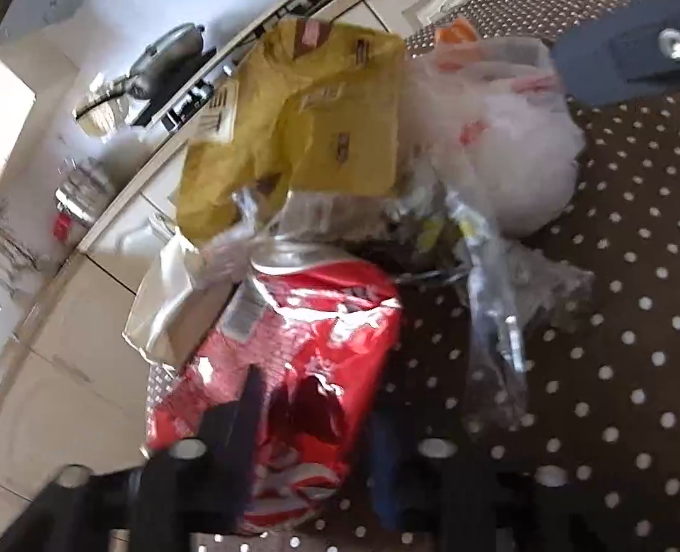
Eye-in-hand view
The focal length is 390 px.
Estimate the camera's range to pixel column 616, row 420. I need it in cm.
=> 7.7 cm from the camera.
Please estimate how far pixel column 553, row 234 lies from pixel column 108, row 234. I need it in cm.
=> Roughly 130.9 cm.
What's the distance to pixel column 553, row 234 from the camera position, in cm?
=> I'd estimate 12.5 cm.
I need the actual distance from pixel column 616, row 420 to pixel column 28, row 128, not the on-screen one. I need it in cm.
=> ~184.9 cm
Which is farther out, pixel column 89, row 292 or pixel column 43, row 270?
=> It would be pixel column 43, row 270.
